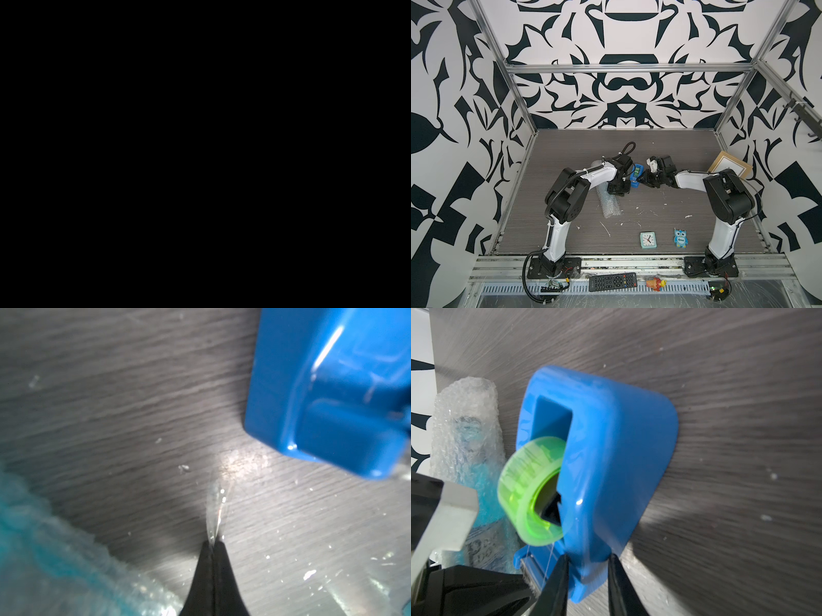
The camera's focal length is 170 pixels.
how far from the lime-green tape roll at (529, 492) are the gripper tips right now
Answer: 5 cm
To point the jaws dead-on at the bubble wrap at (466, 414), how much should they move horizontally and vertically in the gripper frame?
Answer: 13 cm to the left / 5 cm up
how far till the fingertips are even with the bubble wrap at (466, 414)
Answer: 12 cm
